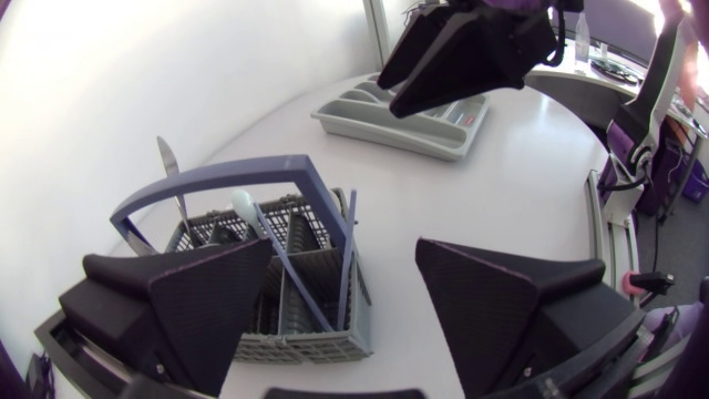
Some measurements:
1. Distance of pixel (x=291, y=225) from the lens? I need it in mm. Reply in plain English.
The distance between the lens and pixel (x=291, y=225) is 247mm.
2. camera to pixel (x=209, y=60) distance pls
I need it in mm. Reply in plain English.
The estimated depth of pixel (x=209, y=60) from the camera is 591mm.
3. Give an estimate of the distance between pixel (x=209, y=60) and pixel (x=438, y=354). I need it in mm. Reply in plain English.
distance from pixel (x=209, y=60) to pixel (x=438, y=354) is roughly 815mm
4. Between pixel (x=438, y=354) and pixel (x=318, y=126), which is nearer the lens? Reply in plain English.
Of the two, pixel (x=318, y=126) and pixel (x=438, y=354), the one nearest the camera is pixel (x=438, y=354).
